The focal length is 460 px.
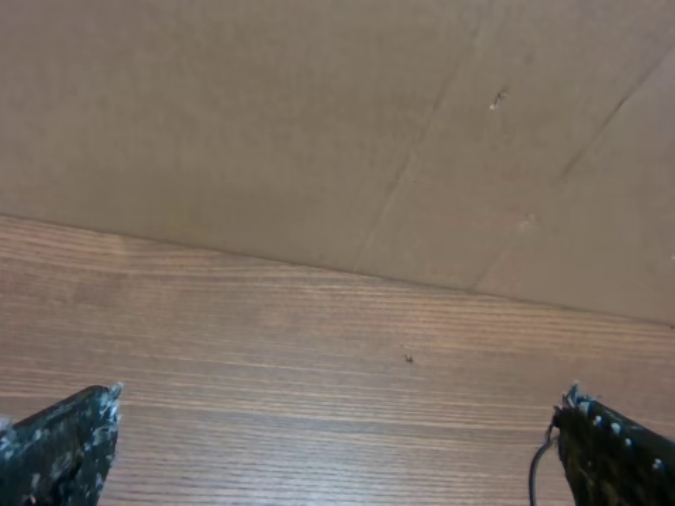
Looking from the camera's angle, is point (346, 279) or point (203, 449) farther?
point (346, 279)

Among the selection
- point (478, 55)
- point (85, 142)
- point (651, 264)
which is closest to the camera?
point (478, 55)

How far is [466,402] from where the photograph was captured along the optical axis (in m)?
0.434

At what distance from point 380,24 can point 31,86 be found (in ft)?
0.852

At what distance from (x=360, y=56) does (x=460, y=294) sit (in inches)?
11.89

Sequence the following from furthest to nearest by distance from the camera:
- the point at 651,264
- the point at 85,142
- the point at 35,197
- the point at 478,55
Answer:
the point at 651,264, the point at 35,197, the point at 85,142, the point at 478,55

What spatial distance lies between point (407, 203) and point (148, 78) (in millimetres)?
240

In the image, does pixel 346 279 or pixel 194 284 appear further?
pixel 346 279

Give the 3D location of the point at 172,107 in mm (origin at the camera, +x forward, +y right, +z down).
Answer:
(355, -128, -113)

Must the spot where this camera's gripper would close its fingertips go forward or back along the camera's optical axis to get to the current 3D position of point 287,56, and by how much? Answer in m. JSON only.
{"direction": "forward", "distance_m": 0.232}

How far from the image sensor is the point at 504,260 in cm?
49.5

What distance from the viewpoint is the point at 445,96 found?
350 millimetres

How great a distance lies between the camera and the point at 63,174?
15.72 inches

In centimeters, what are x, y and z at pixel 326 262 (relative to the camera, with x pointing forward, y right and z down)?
(48.8, -1.1, 1.0)

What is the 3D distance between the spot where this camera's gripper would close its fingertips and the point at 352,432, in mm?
313

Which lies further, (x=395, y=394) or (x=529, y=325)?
(x=529, y=325)

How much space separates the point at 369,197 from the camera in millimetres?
426

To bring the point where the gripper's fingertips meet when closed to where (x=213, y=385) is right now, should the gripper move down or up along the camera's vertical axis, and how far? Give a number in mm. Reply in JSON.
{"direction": "down", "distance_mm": 76}

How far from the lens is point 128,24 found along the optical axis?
308 millimetres

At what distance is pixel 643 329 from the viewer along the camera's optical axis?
0.576 m

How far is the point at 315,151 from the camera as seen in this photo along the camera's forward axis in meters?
0.387

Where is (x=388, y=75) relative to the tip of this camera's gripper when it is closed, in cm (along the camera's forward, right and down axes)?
(24.2, 3.8, -16.6)

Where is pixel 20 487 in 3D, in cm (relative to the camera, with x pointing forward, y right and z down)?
(6.6, -4.6, 3.4)

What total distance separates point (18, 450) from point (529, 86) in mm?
373

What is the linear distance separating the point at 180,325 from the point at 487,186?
0.304 m

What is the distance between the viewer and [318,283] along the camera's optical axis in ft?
1.574

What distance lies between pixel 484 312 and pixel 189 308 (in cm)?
31.9
